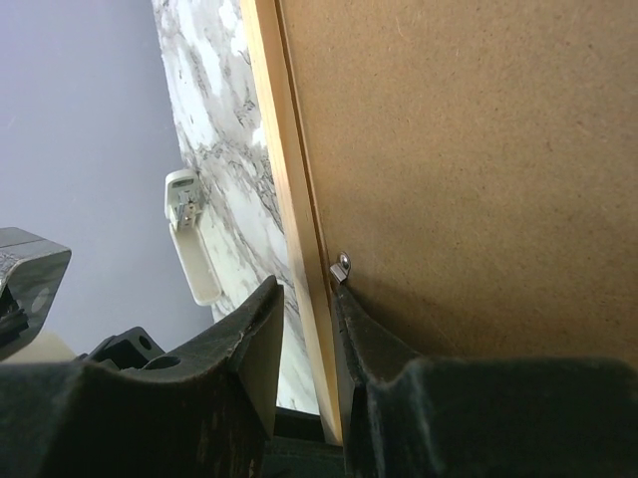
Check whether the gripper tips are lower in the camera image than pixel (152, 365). no
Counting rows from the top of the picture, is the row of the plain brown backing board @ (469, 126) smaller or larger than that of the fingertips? smaller
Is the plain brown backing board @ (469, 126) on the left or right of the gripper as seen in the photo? right
